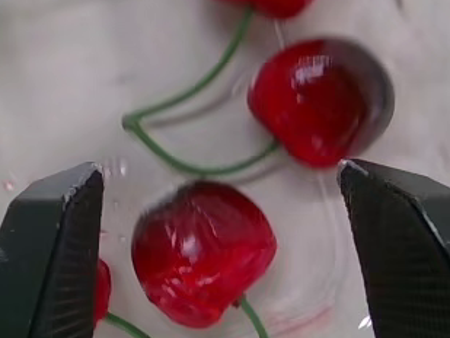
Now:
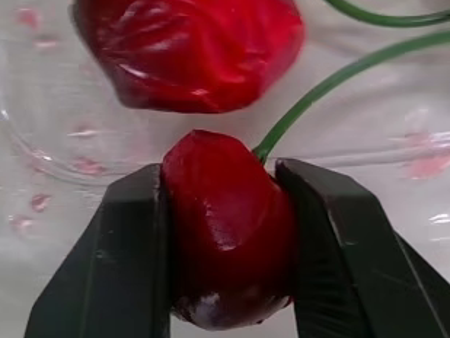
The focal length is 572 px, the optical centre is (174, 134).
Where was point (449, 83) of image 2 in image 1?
[279, 274]
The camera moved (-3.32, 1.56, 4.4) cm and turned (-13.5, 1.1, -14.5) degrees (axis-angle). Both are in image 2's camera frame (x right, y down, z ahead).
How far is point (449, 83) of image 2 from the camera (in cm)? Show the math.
Match in image 1: (279, 274)
Lens distortion: small
Corrected for the turn = (279, 274) rotated by (13.5, -1.1, 14.5) degrees = (244, 157)
Disparity in x = 244 - 449 = -205 px
Pixels from centre = 244 - 174 = 70 px
Depth = (focal length · move right - pixels from centre · move ahead) / disparity = (572 · (-3.32) - 70 · 4.4) / (-205) = (-1899.04 - 308) / (-205) = -2207.04 / (-205) = 10.8 cm
